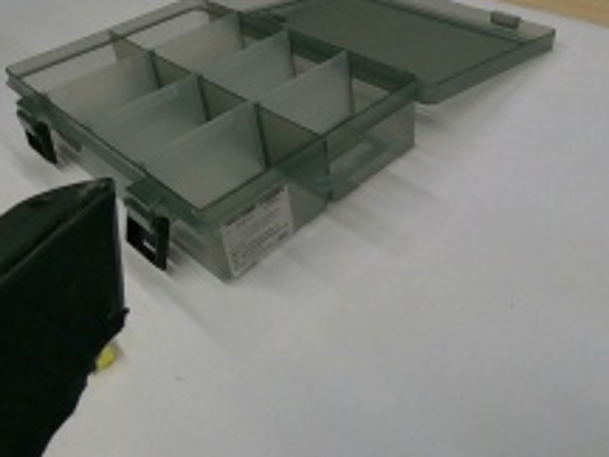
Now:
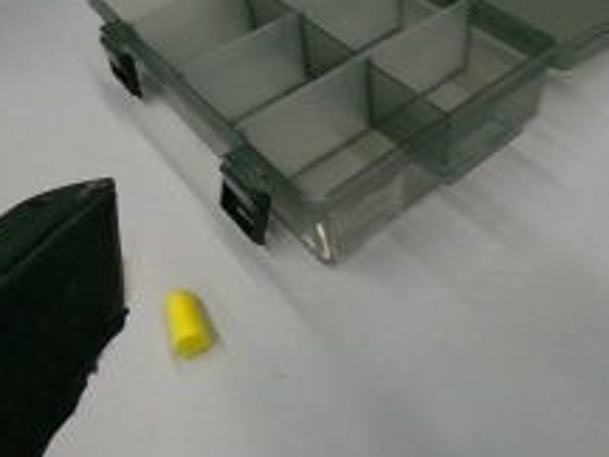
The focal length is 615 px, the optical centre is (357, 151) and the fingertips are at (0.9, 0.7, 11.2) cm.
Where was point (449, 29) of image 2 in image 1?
[331, 80]
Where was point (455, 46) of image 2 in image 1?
[340, 97]
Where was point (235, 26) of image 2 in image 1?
[142, 92]
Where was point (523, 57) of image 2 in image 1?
[388, 93]
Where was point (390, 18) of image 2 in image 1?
[285, 81]
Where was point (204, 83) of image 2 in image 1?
[111, 133]
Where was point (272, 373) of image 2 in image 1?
[172, 377]
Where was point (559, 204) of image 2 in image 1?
[435, 214]
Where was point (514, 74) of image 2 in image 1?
[381, 104]
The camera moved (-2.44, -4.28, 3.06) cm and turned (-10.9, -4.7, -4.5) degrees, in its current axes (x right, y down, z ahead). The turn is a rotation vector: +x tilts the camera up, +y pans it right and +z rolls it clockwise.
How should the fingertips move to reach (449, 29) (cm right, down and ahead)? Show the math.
Same point in image 1: (331, 80)
Lens distortion: small
Without the rotation = (331, 80) rotated by (10.9, 4.7, 4.5) degrees = (392, -43)
Parallax in y = -43 - 29 = -72 px
Pixels from centre = -43 - 151 = -194 px
Depth = (focal length × move down - pixels from centre × move ahead) / parallax = (615 × (-4.28) - (-194) × 3.06) / (-72) = (-2632.2 - (-593.64)) / (-72) = -2038.56 / (-72) = 28.3 cm
Right of the camera = (x - centre x) × depth / focal length = (449 - 357) × 28.3 / 615 = 4.2 cm
Down from the camera = (y - centre y) × depth / focal length = (29 - 151) × 28.3 / 615 = -5.6 cm
Offset = (right, down, depth) - fingertips = (4.2, -5.6, 28.3) - (0.9, 0.7, 11.2) = (3.3, -6.3, 17.1) cm
If I closed now, would that point be between the fingertips? no
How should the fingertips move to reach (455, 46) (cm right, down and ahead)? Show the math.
Same point in image 1: (340, 97)
Lens distortion: small
Without the rotation = (340, 97) rotated by (10.9, 4.7, 4.5) degrees = (400, -24)
Parallax in y = -24 - 46 = -70 px
Pixels from centre = -24 - 151 = -175 px
Depth = (focal length × move down - pixels from centre × move ahead) / parallax = (615 × (-4.28) - (-175) × 3.06) / (-70) = (-2632.2 - (-535.5)) / (-70) = -2096.7 / (-70) = 30.0 cm
Right of the camera = (x - centre x) × depth / focal length = (455 - 357) × 30.0 / 615 = 4.8 cm
Down from the camera = (y - centre y) × depth / focal length = (46 - 151) × 30.0 / 615 = -5.1 cm
Offset = (right, down, depth) - fingertips = (4.8, -5.1, 30.0) - (0.9, 0.7, 11.2) = (3.9, -5.8, 18.8) cm
If I closed now, would that point be between the fingertips? no
